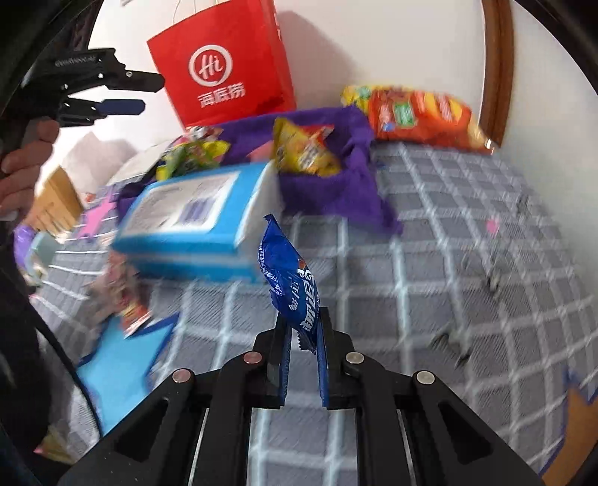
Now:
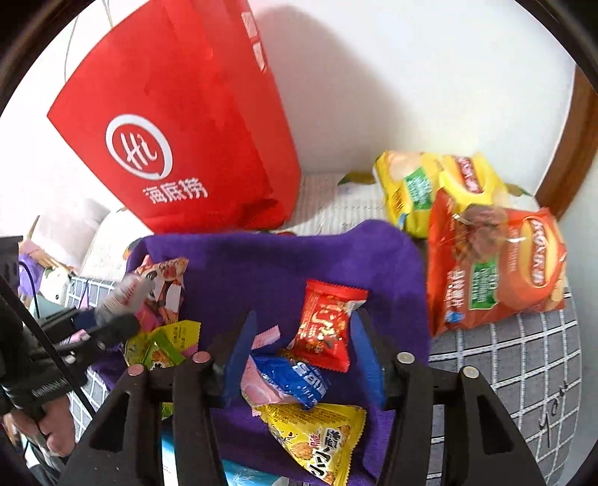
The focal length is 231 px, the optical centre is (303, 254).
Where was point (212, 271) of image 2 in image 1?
[237, 138]
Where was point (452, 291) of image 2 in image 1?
[382, 115]
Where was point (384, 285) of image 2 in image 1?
[343, 120]
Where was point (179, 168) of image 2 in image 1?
[233, 76]
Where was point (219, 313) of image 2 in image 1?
[240, 152]
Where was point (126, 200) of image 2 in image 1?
[180, 107]
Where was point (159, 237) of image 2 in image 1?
hidden
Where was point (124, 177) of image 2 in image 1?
[189, 86]
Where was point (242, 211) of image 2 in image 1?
[261, 107]
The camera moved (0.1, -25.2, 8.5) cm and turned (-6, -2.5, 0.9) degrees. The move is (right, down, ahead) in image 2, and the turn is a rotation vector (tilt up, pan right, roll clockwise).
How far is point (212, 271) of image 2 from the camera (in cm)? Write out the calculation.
In image 1: (237, 138)
Lens distortion: too large to triangulate
Depth by eye ≈ 24.5 cm
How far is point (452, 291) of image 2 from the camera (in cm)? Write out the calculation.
In image 1: (382, 115)
Lens distortion: too large to triangulate
Depth by eye ≈ 15.2 cm
